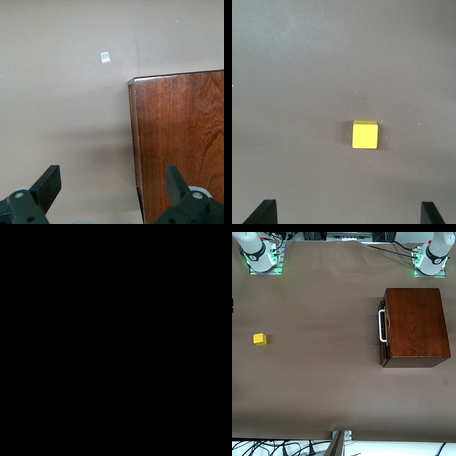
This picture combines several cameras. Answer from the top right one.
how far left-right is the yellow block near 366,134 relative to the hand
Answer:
Right by 1.1 cm.
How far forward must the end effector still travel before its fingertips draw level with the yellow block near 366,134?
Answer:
33.0 cm.
